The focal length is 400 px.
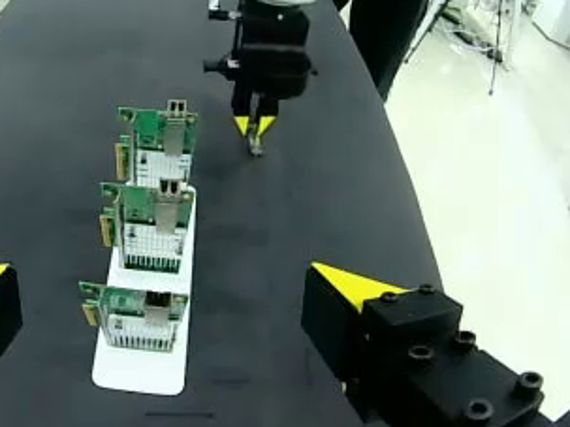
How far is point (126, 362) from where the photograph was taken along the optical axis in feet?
1.04

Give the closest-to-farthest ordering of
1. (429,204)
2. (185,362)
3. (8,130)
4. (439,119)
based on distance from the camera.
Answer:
1. (185,362)
2. (8,130)
3. (429,204)
4. (439,119)

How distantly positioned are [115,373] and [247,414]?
120mm

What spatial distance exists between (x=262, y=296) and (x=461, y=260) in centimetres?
136.7

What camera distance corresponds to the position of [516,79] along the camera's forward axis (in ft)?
8.54

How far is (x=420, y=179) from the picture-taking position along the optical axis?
1.71 meters

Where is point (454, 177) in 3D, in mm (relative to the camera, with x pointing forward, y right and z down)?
(1780, 817, -129)

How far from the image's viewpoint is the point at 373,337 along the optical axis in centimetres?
8.7

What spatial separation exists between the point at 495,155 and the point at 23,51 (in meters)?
2.18

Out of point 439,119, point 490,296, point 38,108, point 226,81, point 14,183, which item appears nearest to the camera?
point 14,183

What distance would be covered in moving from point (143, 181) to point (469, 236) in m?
1.57

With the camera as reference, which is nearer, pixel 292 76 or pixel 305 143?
pixel 292 76

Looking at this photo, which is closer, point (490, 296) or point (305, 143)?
point (305, 143)

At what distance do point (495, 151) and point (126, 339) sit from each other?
2187 mm

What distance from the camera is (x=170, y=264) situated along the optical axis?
35.4cm

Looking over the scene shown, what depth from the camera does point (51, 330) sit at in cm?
31.0

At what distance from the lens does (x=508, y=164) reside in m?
1.97

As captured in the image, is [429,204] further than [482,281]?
Yes

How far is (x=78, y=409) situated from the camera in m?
0.28

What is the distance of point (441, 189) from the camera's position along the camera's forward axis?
1.71 meters

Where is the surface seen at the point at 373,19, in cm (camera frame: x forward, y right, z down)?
(99.3, 27.0, -51.0)

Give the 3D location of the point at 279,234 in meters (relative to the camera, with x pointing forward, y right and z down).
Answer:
(0.432, -0.006, 0.022)

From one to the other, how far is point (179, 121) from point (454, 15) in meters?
3.40
